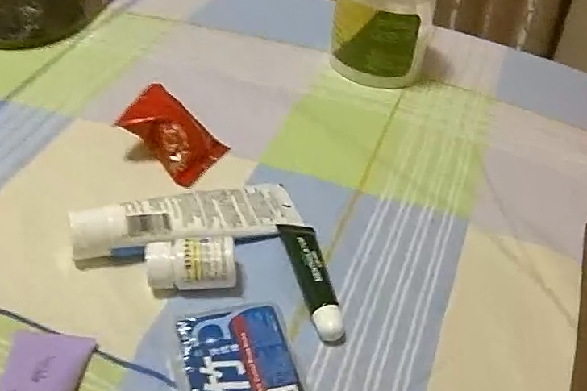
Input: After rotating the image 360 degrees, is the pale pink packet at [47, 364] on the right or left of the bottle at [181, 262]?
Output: left
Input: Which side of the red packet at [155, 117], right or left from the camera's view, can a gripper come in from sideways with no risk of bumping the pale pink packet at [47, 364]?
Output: right
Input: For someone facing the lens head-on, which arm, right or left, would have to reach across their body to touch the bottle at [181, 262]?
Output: left
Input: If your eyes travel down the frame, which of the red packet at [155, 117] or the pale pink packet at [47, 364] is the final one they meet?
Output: the pale pink packet
